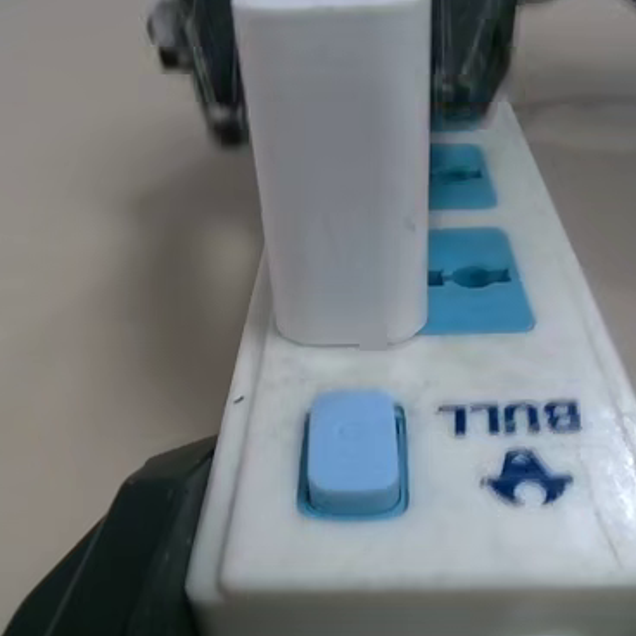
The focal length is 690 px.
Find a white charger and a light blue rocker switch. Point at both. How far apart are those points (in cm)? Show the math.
White charger: pixel (336, 165), depth ≈ 7.9 cm
Light blue rocker switch: pixel (353, 453), depth ≈ 7.8 cm
Offset across the image ≈ 3.4 cm
Depth offset = 7.9 − 7.8 = 0.1 cm
Straight-line distance = √(offset across the image² + depth offset²) = √(3.4² + 0.1²) = 3.4 cm
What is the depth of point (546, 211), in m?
0.125
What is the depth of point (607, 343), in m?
0.097
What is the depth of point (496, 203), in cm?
12.9
